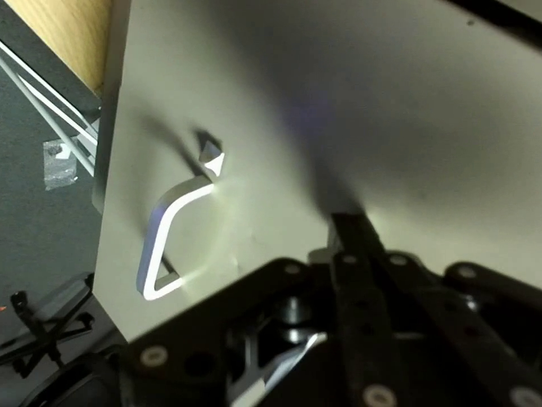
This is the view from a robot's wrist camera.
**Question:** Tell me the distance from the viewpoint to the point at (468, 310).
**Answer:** Close to 9.7 cm.

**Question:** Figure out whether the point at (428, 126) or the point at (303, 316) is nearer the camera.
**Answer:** Looks like the point at (303, 316).

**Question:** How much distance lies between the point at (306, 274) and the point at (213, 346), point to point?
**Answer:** ~4.1 cm

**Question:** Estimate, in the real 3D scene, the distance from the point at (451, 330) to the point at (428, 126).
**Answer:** Estimated: 7.7 cm.

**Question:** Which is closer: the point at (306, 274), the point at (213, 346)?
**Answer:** The point at (213, 346), I think.

